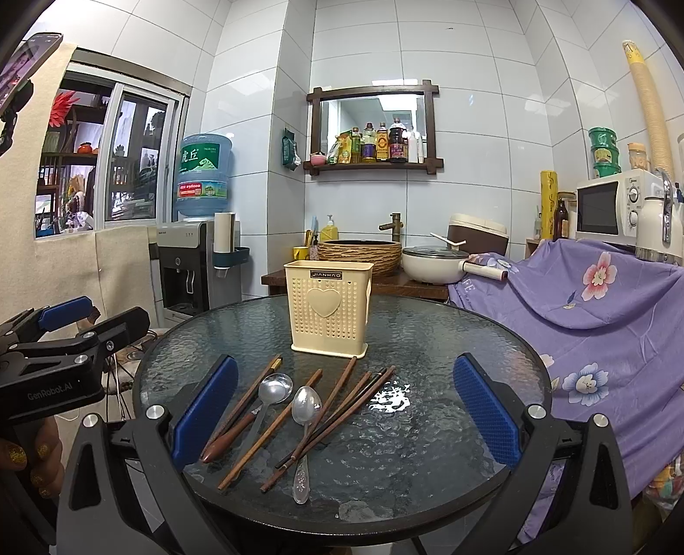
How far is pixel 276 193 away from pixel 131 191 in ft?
2.464

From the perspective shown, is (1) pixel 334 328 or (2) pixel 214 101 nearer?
(1) pixel 334 328

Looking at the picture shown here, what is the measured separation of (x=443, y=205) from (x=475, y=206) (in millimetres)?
181

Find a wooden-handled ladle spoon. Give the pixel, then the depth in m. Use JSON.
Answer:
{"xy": [256, 409], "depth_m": 0.289}

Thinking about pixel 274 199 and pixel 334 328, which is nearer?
pixel 334 328

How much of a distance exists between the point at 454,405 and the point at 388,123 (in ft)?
4.791

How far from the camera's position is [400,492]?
177 mm

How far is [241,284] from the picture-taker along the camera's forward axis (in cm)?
128.2

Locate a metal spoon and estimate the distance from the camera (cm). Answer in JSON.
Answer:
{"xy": [305, 421], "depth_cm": 27.2}

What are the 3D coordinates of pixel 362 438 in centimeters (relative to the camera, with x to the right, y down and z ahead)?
(2.2, 17.7, 25.4)

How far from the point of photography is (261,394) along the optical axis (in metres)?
0.315

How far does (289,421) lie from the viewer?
0.916 feet

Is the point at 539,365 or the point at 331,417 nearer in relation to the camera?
the point at 331,417

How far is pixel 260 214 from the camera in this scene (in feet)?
3.895

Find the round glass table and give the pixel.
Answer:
(431, 344)

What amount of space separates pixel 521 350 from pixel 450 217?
90.3 centimetres

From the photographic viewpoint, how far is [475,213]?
1277 millimetres

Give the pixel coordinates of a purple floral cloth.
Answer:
[605,310]

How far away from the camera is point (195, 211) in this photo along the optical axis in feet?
3.434

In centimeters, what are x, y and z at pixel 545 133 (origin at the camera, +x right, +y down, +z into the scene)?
(117.7, -83.8, 103.9)

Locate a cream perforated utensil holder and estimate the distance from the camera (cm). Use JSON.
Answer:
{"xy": [329, 309], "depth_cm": 43.6}

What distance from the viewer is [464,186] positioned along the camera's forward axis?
4.161 ft

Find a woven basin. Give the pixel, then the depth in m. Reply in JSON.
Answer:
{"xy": [359, 253], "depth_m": 1.058}
